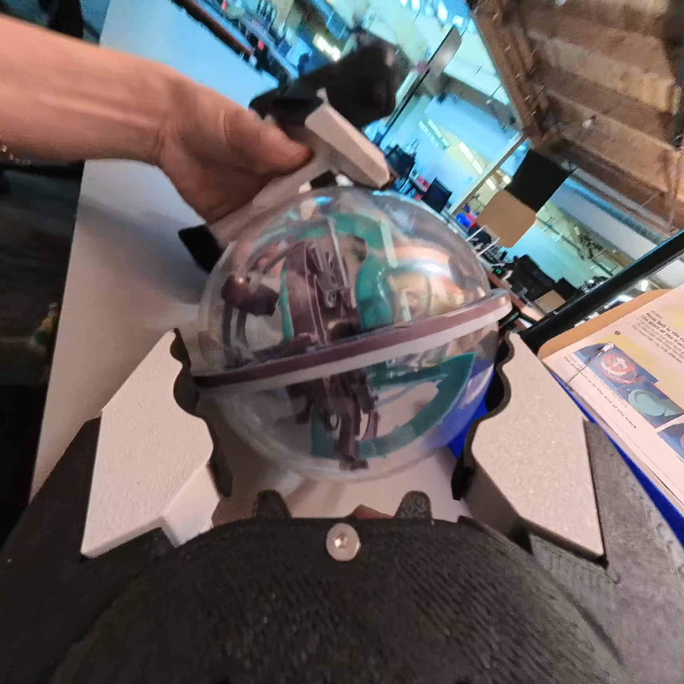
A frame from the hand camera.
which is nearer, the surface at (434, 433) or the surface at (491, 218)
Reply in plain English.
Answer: The surface at (434, 433) is the nearer one.
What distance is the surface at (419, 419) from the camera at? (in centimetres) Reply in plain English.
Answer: Roughly 11.1 centimeters.
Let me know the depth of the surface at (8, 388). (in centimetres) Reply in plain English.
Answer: I'd say 18.3 centimeters.
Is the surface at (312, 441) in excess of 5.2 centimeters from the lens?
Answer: yes
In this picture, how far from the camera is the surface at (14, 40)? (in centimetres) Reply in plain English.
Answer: Its depth is about 16.2 centimeters.
